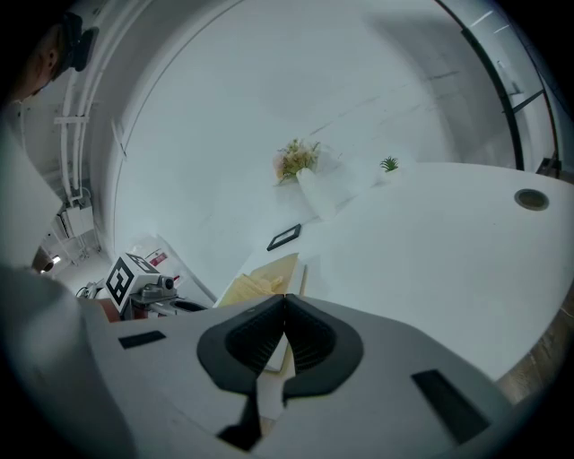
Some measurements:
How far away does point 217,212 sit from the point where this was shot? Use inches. 27.6 inches
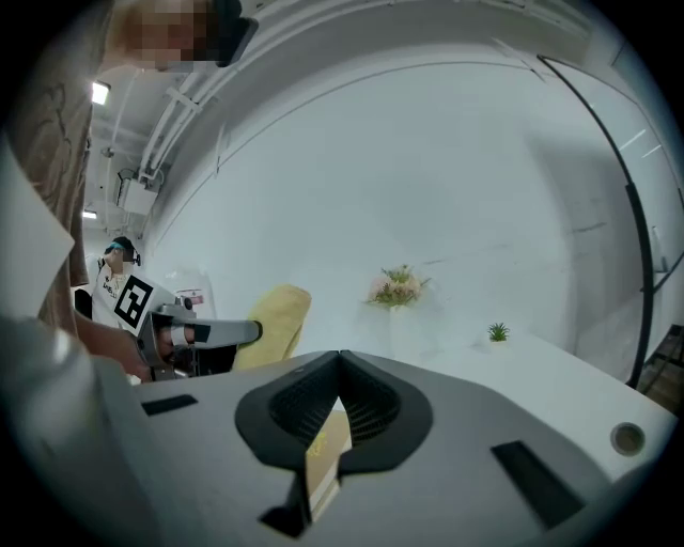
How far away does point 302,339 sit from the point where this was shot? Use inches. 26.3 inches
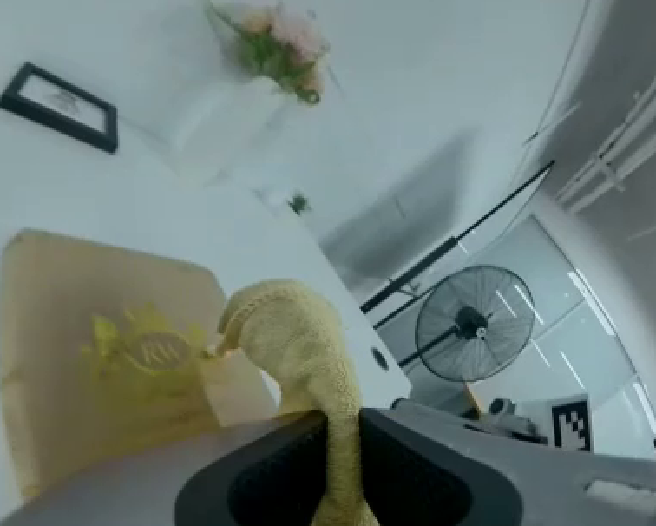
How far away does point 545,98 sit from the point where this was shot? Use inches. 39.7 inches
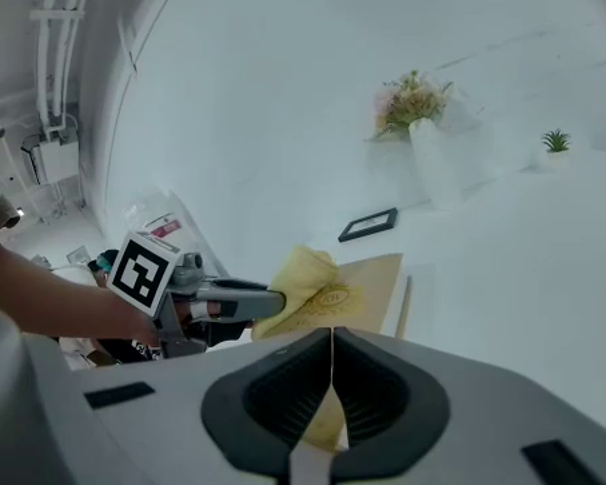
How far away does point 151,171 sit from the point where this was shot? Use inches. 45.8 inches
